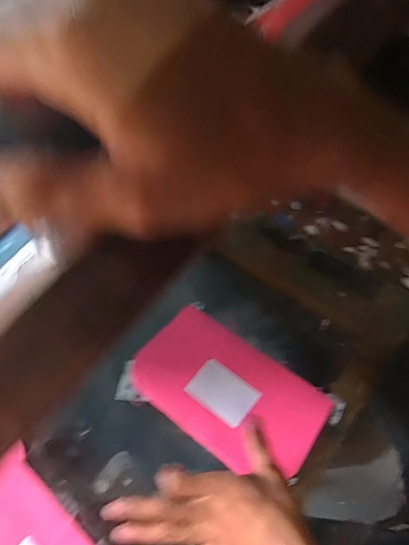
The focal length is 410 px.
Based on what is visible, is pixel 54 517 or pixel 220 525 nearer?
pixel 220 525

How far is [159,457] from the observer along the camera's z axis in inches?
35.90

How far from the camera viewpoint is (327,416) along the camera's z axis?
44.8cm

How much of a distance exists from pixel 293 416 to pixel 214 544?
0.16 metres

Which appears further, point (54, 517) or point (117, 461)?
point (117, 461)

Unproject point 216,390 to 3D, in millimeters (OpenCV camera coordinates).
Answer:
(16, 145, 488)

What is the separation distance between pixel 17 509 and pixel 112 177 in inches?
17.82

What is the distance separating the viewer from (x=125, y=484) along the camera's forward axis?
831mm

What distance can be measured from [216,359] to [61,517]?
0.24 m

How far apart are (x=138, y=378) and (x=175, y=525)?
0.617ft

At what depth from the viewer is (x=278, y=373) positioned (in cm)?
48.4

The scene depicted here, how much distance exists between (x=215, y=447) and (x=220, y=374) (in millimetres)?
85

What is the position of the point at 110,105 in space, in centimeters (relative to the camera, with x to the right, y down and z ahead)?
(-2.8, -5.0, 13.9)

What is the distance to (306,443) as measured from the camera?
0.44 meters

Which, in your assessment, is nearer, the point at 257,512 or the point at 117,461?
the point at 257,512

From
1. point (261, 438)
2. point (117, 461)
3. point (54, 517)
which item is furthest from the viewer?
point (117, 461)

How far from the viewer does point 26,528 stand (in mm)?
445

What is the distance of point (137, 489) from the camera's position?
33.34 inches

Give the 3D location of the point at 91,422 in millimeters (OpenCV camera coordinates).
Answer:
(-238, 328, 899)

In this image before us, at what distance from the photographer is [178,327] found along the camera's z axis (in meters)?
0.54

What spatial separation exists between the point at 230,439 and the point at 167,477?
10.1 centimetres

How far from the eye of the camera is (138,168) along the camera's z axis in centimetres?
14.3

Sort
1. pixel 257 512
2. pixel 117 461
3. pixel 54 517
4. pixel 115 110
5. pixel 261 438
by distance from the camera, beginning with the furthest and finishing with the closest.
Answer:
pixel 117 461 > pixel 54 517 > pixel 261 438 > pixel 257 512 > pixel 115 110
